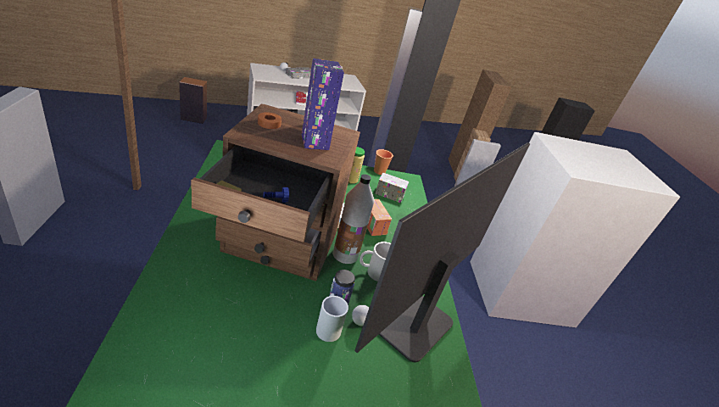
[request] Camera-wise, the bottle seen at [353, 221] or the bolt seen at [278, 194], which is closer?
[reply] bolt
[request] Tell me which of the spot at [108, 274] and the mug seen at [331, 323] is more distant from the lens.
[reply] spot at [108, 274]
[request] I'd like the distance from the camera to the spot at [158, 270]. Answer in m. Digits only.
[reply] 1.18
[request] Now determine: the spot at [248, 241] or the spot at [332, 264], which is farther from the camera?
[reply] spot at [332, 264]
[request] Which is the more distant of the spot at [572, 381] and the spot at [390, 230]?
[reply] spot at [572, 381]
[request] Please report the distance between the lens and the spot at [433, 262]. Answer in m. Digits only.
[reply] 1.01
